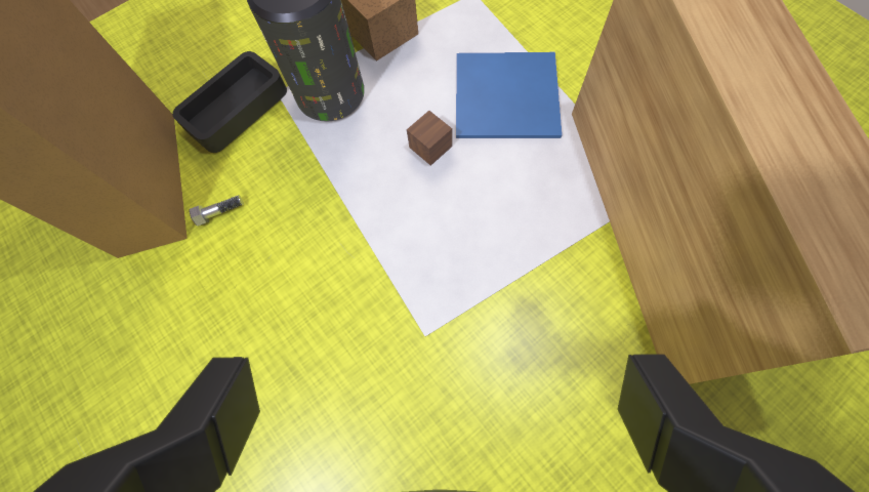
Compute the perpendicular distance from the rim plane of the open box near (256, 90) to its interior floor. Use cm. 1.6
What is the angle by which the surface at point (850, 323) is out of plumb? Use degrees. 90
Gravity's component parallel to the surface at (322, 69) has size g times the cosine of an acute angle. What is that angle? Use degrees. 0
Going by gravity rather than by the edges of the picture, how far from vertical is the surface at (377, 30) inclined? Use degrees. 0
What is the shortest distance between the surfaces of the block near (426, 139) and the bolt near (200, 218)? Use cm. 15.4
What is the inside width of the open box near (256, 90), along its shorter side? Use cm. 3.8
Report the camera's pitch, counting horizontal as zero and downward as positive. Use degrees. 69
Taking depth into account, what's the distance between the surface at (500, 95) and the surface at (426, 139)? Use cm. 9.4
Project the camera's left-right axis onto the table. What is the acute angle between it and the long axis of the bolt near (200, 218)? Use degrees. 23
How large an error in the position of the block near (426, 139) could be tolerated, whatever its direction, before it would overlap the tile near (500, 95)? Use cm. 0.8
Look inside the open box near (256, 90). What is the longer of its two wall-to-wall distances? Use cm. 8.5
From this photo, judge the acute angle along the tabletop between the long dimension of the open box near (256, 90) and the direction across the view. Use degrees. 49
